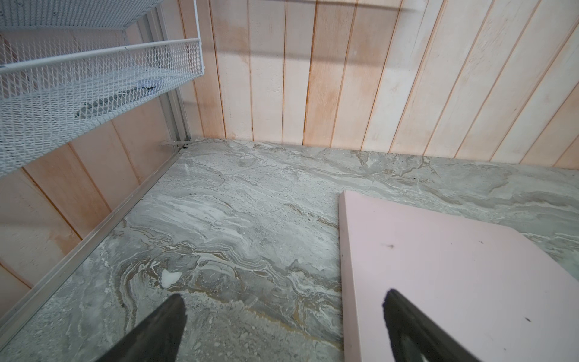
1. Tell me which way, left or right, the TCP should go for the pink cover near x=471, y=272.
Right
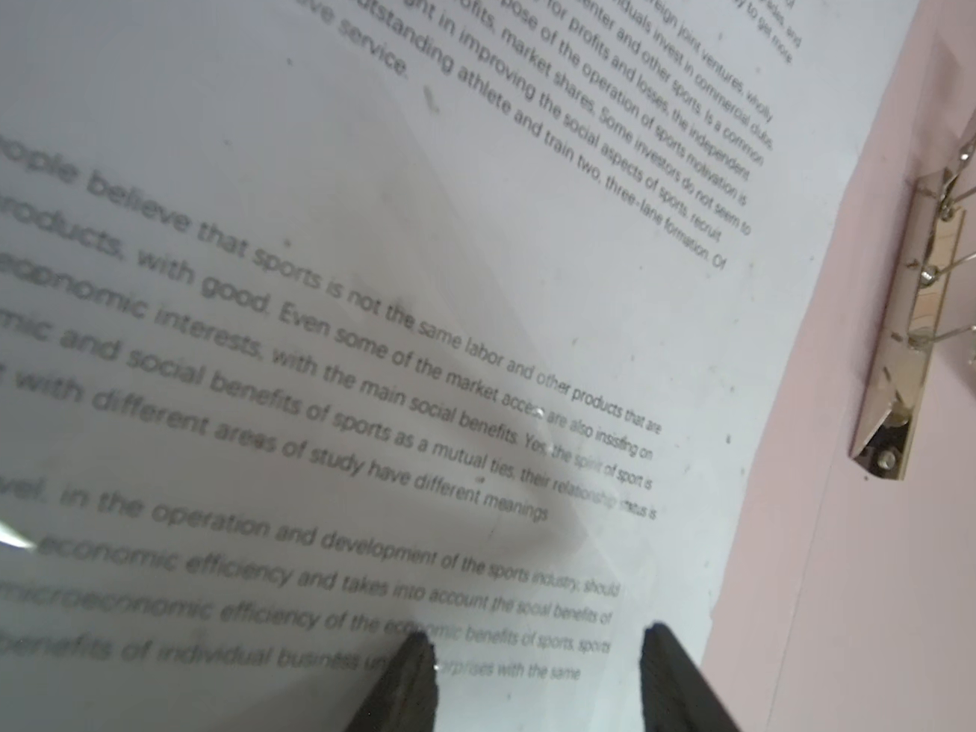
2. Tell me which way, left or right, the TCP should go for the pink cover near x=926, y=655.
Right
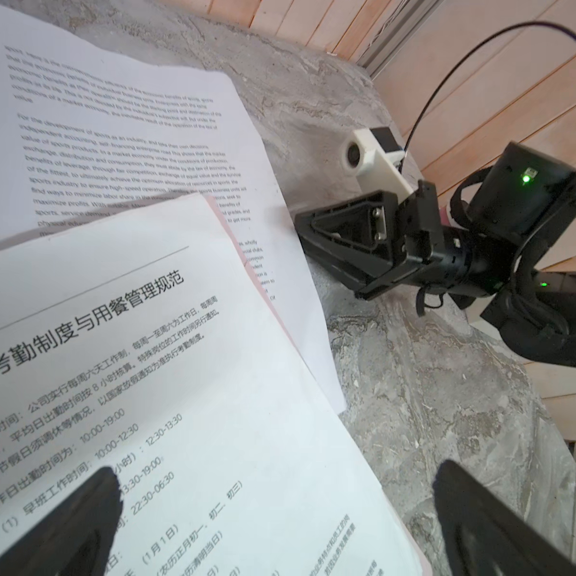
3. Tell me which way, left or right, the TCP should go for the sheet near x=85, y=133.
Left
